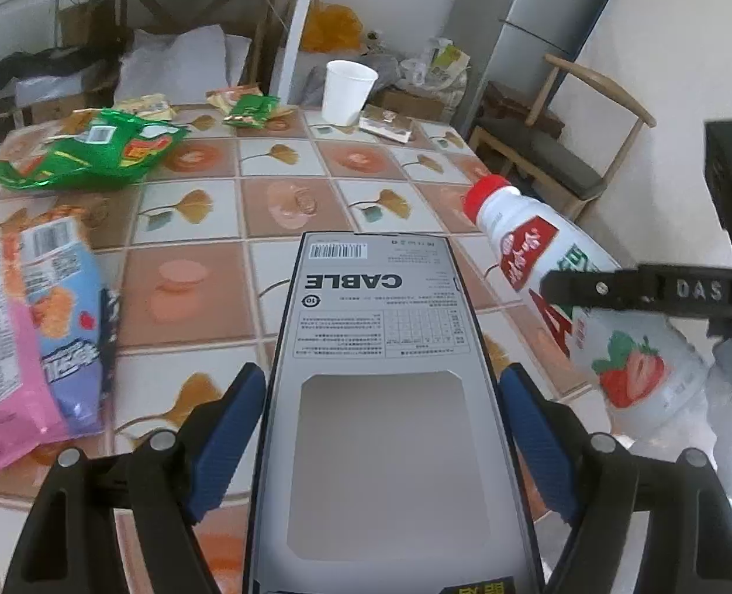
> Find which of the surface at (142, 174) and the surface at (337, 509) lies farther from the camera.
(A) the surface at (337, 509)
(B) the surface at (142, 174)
(B) the surface at (142, 174)
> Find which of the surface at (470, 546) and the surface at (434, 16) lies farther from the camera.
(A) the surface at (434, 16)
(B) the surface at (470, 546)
(A) the surface at (434, 16)
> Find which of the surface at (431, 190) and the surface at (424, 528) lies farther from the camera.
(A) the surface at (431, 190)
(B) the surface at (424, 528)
(A) the surface at (431, 190)
